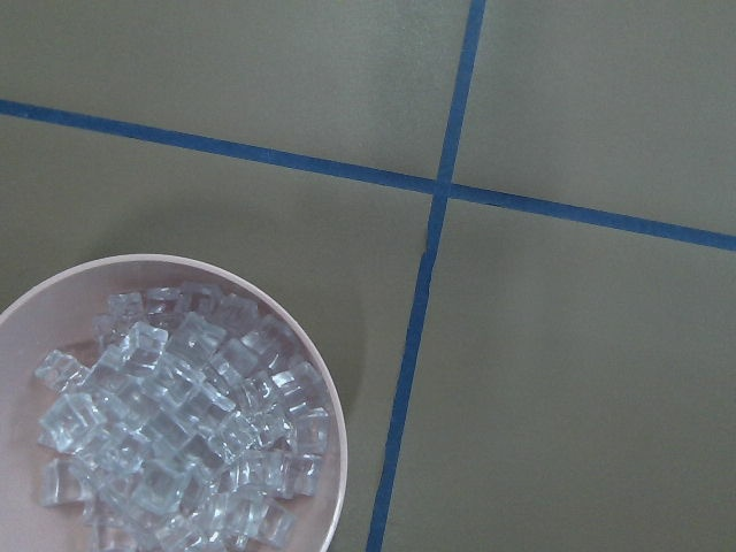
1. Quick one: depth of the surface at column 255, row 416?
~30.1 cm.
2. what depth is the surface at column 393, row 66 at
~36.1 cm.
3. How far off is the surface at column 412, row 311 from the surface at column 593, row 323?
~12.2 cm.
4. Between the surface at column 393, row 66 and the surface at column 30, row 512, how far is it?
~35.2 cm.
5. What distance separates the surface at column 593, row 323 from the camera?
~35.6 cm.
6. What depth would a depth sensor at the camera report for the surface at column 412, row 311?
~35.7 cm.
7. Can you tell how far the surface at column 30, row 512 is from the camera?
~30.0 cm.
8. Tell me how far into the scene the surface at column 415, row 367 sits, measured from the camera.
~35.6 cm.
